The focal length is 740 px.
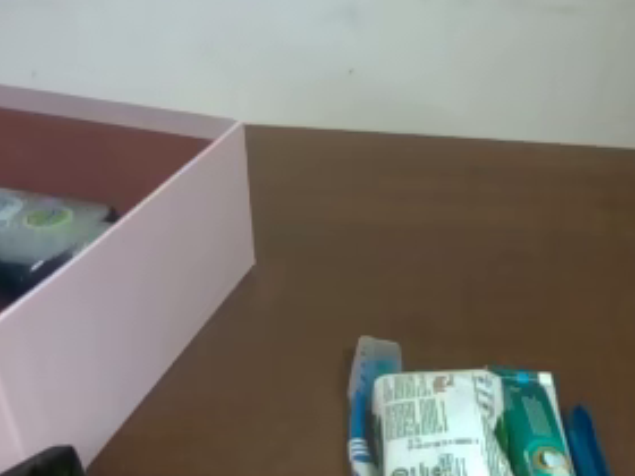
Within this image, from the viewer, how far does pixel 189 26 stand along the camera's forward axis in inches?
23.93

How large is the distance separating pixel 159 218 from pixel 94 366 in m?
0.068

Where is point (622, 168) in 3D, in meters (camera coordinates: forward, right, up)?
(0.560, 0.245, 0.056)

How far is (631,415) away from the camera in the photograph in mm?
330

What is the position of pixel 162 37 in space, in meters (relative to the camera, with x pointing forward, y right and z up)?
(0.616, -0.122, 0.162)

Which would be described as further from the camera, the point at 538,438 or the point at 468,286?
the point at 468,286

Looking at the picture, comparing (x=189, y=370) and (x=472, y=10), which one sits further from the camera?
(x=472, y=10)

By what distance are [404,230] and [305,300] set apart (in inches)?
3.92

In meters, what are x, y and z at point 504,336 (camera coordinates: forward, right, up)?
(0.385, 0.100, -0.053)

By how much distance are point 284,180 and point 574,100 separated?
9.68 inches

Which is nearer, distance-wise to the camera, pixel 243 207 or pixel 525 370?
pixel 525 370

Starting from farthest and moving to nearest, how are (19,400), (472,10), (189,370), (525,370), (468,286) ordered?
(472,10)
(468,286)
(189,370)
(525,370)
(19,400)

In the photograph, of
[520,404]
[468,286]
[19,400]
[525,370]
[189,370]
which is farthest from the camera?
[468,286]

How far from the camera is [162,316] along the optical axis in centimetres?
36.2

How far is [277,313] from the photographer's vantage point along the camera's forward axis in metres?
0.412

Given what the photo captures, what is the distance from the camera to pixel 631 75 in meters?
0.561

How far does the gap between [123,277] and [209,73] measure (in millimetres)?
339

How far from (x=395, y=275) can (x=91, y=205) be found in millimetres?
173

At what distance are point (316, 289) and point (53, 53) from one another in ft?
1.146

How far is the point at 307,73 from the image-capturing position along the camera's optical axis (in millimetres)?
611

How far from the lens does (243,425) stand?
1.117ft

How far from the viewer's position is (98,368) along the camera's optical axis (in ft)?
1.045

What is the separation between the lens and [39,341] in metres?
0.283
